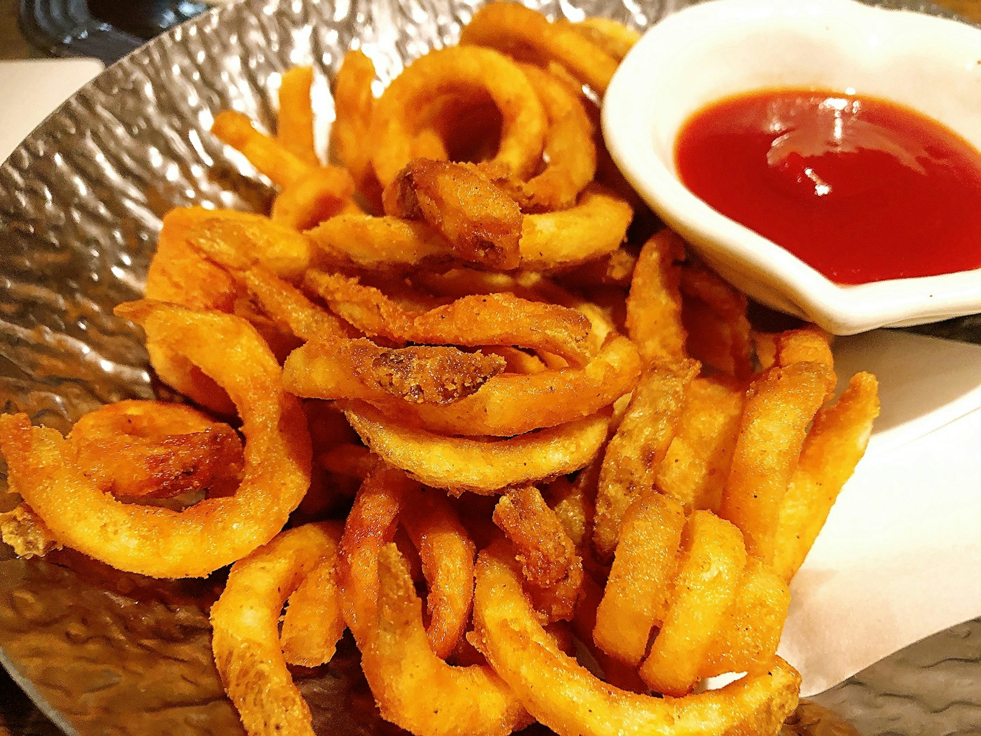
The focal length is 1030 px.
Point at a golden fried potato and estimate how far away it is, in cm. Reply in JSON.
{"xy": [516, 395], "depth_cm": 17.7}
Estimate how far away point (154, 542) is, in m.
0.178
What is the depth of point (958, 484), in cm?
22.2
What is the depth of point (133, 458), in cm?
19.0
